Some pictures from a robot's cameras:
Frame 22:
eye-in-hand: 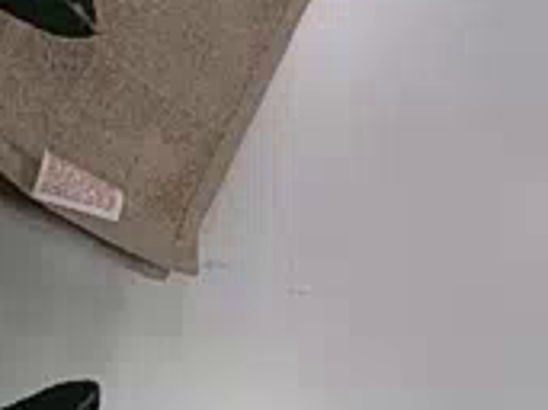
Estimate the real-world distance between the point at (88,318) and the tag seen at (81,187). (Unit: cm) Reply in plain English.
~5.4 centimetres

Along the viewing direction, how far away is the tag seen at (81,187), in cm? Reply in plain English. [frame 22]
23.9 centimetres.

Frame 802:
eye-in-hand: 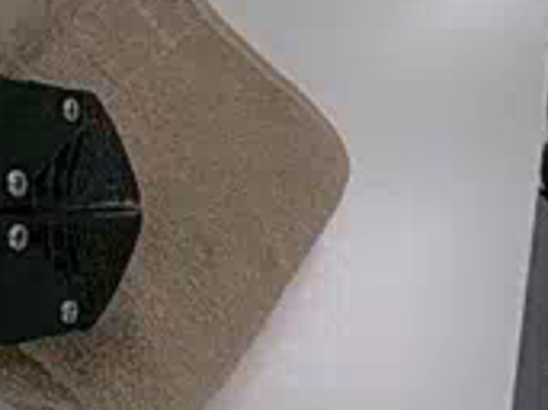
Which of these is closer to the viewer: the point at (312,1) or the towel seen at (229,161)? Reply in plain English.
The towel seen at (229,161) is nearer the lens.

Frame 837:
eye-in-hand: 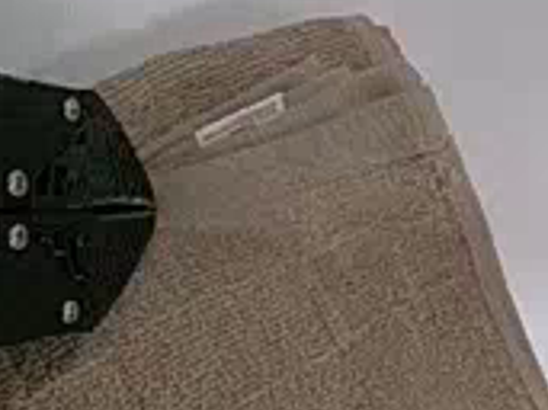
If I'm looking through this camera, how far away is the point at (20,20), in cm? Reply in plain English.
The camera is 20.2 centimetres from the point at (20,20).

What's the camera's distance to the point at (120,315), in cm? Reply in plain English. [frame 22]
The camera is 27.3 centimetres from the point at (120,315).

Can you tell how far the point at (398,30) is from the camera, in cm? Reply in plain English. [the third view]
It's about 27.0 centimetres away.

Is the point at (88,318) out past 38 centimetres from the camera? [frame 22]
No

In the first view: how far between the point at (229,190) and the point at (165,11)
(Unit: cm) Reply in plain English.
Approximately 7.9 centimetres.

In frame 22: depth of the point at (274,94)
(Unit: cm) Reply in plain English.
Estimated at 33.1 centimetres.

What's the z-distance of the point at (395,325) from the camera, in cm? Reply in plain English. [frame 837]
Approximately 22.3 centimetres.

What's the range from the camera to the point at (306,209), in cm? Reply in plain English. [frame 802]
About 31.8 centimetres.

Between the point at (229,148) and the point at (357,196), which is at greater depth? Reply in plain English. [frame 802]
That's the point at (357,196).

